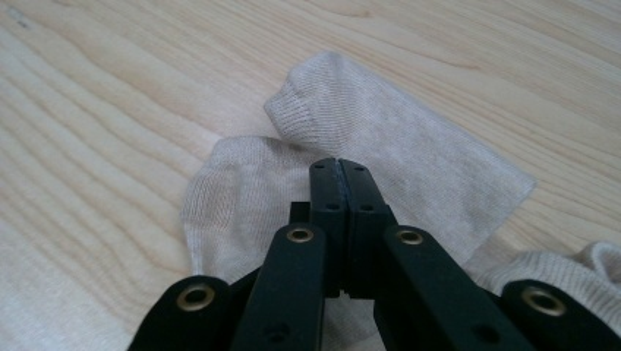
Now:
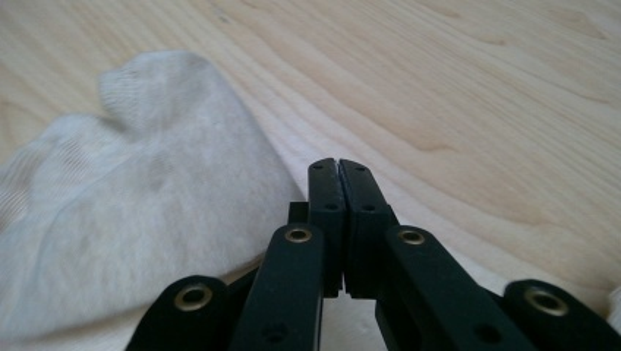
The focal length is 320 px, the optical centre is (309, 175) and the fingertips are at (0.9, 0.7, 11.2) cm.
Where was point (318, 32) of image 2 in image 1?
[146, 28]
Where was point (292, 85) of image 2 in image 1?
[104, 96]
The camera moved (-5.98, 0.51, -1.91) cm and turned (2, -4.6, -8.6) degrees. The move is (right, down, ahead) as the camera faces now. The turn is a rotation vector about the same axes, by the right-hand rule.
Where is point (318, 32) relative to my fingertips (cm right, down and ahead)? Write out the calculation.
Same point in image 1: (146, 28)
Lens distortion: small
Without the rotation = (146, 28) rotated by (-2, 4.6, 8.6) degrees = (201, 26)
Disparity in x = 201 - 318 = -117 px
Pixels from centre = 201 - 309 = -108 px
Depth = (focal length * move right - pixels from centre * move ahead) / disparity = (320 * (-5.98) - (-108) * (-1.91)) / (-117) = (-1913.6 - 206.28) / (-117) = -2119.88 / (-117) = 18.1 cm
Right of the camera = (x - centre x) * depth / focal length = (318 - 309) * 18.1 / 320 = 0.5 cm
Down from the camera = (y - centre y) * depth / focal length = (32 - 175) * 18.1 / 320 = -8.1 cm
From the fingertips = (right, down, depth) - fingertips = (0.5, -8.1, 18.1) - (0.9, 0.7, 11.2) = (-0.4, -8.8, 6.9) cm
Is that point where the fingertips would close? no
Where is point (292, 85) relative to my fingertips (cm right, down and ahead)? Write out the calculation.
Same point in image 1: (104, 96)
Lens distortion: small
Without the rotation = (104, 96) rotated by (-2, 4.6, 8.6) degrees = (152, 85)
Disparity in x = 152 - 292 = -140 px
Pixels from centre = 152 - 309 = -157 px
Depth = (focal length * move right - pixels from centre * move ahead) / disparity = (320 * (-5.98) - (-157) * (-1.91)) / (-140) = (-1913.6 - 299.87) / (-140) = -2213.47 / (-140) = 15.8 cm
Right of the camera = (x - centre x) * depth / focal length = (292 - 309) * 15.8 / 320 = -0.8 cm
Down from the camera = (y - centre y) * depth / focal length = (85 - 175) * 15.8 / 320 = -4.4 cm
From the fingertips = (right, down, depth) - fingertips = (-0.8, -4.4, 15.8) - (0.9, 0.7, 11.2) = (-1.7, -5.1, 4.6) cm
Is that point where the fingertips would close? no
